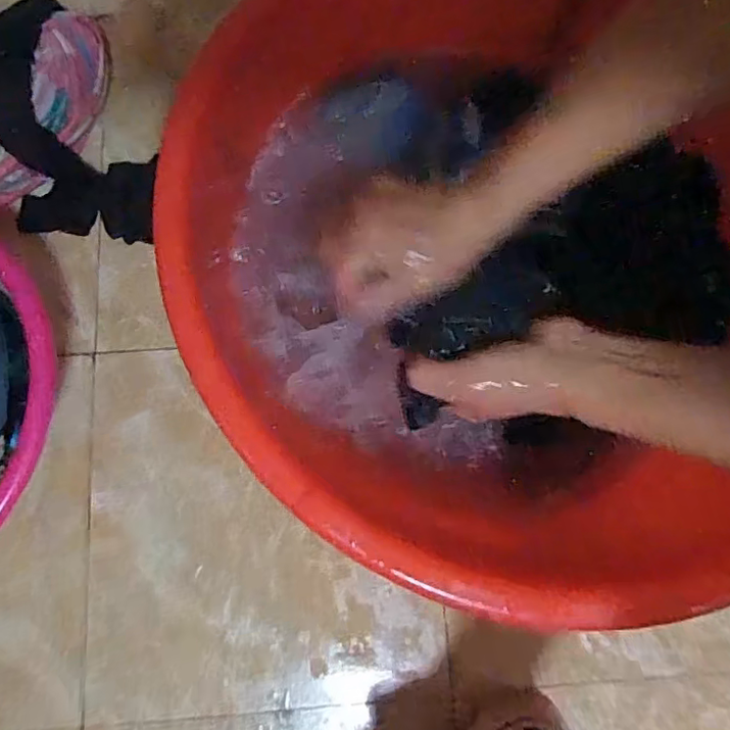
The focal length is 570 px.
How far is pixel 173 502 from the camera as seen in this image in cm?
50.6

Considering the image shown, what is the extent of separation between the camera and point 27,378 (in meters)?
0.44

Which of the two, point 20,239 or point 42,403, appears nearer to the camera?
point 42,403

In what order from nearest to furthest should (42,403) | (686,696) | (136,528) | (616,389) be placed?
(616,389), (42,403), (136,528), (686,696)

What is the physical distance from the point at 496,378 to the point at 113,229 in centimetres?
38.8

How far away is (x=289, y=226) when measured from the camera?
51.5 cm

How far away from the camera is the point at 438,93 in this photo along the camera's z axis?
0.52 meters

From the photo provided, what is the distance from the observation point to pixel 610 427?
36.1cm

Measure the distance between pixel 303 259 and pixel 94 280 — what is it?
0.21 meters

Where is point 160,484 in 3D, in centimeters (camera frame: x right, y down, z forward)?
(-18.3, 10.1, 50.6)

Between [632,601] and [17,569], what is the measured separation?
1.456 feet

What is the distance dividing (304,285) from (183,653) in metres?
0.32

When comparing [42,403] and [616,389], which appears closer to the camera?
[616,389]

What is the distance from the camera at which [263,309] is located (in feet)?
1.60

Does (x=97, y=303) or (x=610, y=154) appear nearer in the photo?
(x=610, y=154)

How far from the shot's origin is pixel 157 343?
524 millimetres

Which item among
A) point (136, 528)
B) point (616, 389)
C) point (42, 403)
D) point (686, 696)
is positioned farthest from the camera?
point (686, 696)

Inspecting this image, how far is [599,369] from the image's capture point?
35.8cm

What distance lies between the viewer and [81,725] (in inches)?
18.56

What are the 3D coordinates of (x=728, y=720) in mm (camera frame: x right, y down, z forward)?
(287, 279, 560)

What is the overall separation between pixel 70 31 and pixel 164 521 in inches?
17.49

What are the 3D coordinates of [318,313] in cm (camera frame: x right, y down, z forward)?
(-4.4, -4.8, 49.4)

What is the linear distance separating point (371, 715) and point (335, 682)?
0.04 metres
